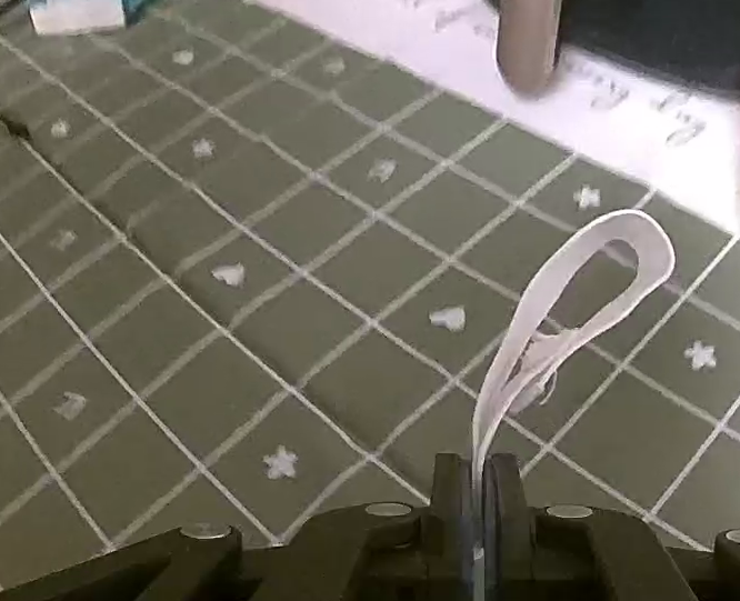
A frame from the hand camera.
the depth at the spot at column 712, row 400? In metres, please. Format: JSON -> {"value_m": 0.309}
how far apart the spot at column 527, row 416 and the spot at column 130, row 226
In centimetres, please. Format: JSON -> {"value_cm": 23.0}
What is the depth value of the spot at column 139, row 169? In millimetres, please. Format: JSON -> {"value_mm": 455}
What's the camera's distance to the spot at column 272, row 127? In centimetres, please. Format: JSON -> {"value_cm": 46.4}
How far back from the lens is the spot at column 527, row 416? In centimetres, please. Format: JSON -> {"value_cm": 31.9}
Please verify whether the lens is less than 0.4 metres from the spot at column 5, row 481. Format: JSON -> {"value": true}
